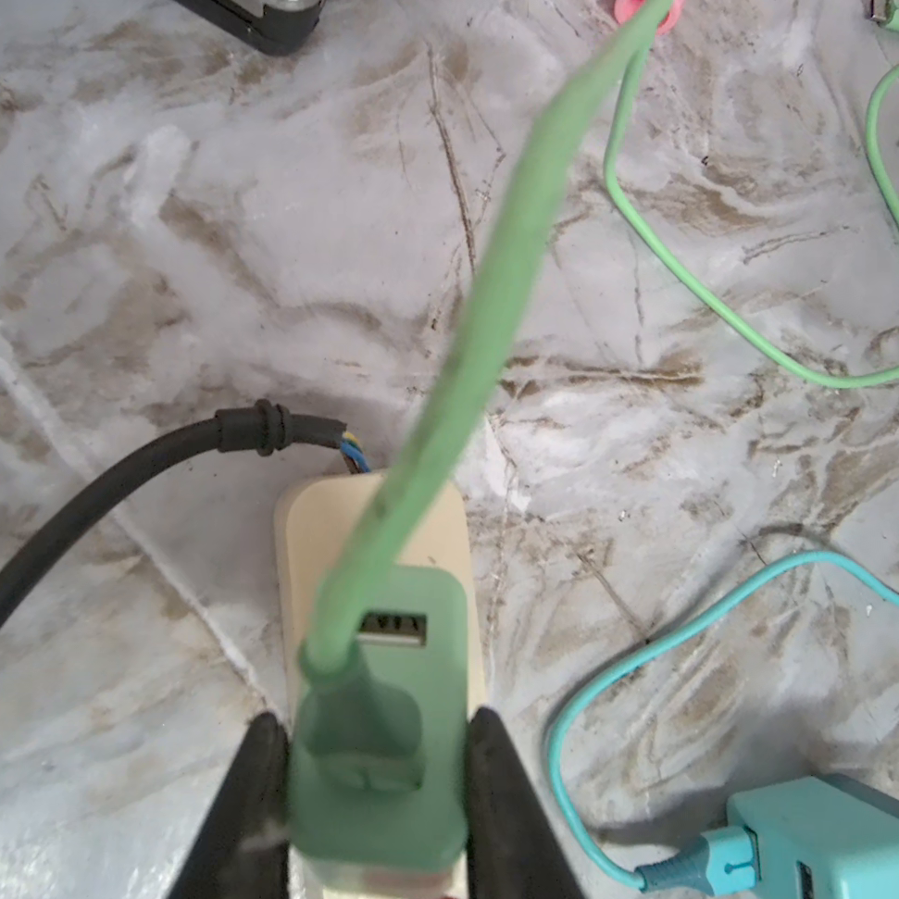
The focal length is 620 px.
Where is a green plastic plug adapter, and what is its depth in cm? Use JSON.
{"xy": [379, 817], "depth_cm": 7.3}
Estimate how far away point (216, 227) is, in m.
0.180
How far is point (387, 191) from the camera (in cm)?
19.5
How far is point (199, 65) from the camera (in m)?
0.185
